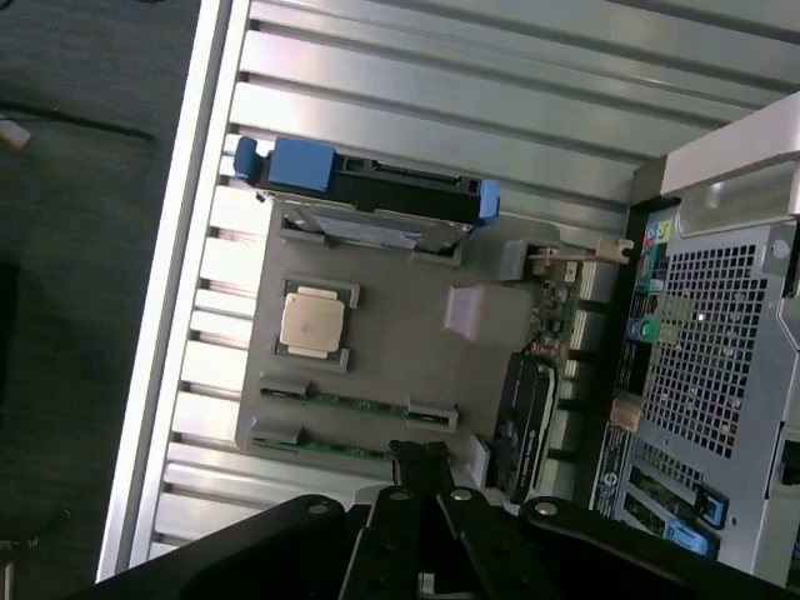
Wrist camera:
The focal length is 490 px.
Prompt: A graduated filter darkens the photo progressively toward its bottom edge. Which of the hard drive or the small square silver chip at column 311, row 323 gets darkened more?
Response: the small square silver chip

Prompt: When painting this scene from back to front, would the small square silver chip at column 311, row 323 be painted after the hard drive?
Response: no

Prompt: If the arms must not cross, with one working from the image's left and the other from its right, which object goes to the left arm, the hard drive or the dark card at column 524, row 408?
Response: the hard drive

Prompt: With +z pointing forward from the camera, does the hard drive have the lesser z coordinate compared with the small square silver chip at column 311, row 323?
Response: yes

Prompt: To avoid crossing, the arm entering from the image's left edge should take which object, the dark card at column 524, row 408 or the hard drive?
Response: the hard drive

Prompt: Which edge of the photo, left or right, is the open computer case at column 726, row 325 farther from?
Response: left

